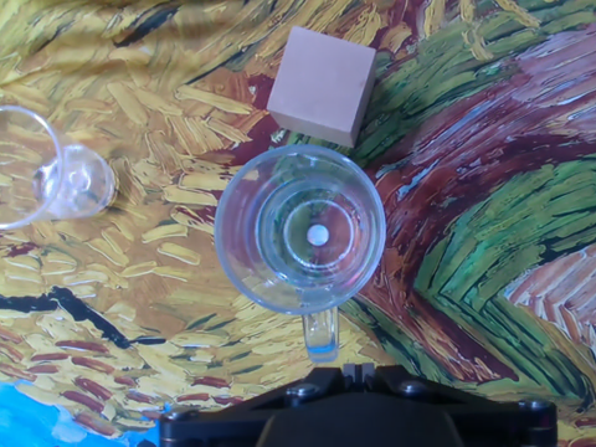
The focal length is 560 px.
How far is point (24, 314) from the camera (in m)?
0.427
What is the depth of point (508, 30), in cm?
43.2
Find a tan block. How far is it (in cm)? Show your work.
Location: (322, 88)
Opposite edges: (278, 72), (367, 100)
Size in pixels = √((367 − 278)² + (100 − 72)²) = 93 px
True size ≈ 6.1 cm
Depth = focal length × true size ÷ size in pixels = 560 × 6.1 ÷ 93 = 36.7 cm
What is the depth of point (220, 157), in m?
0.429
